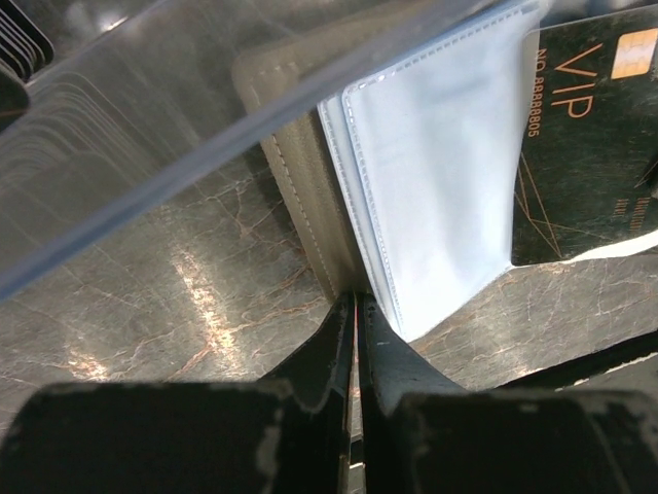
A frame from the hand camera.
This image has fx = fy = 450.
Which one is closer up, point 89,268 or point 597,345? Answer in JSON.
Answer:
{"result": "point 89,268"}
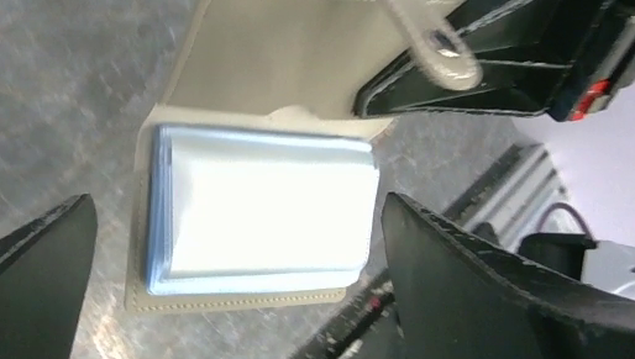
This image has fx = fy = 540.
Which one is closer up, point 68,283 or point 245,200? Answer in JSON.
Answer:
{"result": "point 68,283"}
